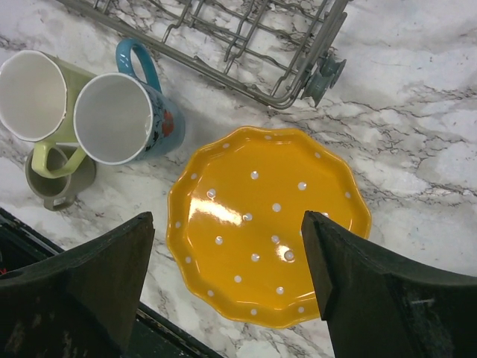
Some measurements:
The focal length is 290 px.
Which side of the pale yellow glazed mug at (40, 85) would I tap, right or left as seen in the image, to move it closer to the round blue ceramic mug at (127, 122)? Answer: left
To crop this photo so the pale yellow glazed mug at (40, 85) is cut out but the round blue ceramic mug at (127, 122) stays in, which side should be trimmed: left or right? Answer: left
